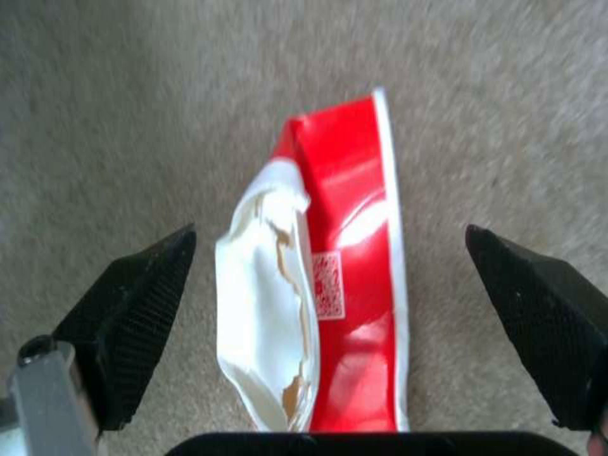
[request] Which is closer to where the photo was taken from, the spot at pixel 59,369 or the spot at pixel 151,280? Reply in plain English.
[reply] Closer: the spot at pixel 59,369
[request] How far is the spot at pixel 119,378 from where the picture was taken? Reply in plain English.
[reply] The camera is 7.4 centimeters from the spot at pixel 119,378.
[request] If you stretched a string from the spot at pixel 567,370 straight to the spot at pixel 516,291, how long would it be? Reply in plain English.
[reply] My estimate is 2.1 centimeters.
